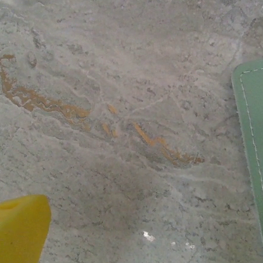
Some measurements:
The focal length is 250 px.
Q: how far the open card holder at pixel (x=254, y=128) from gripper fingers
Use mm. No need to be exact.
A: ~47 mm
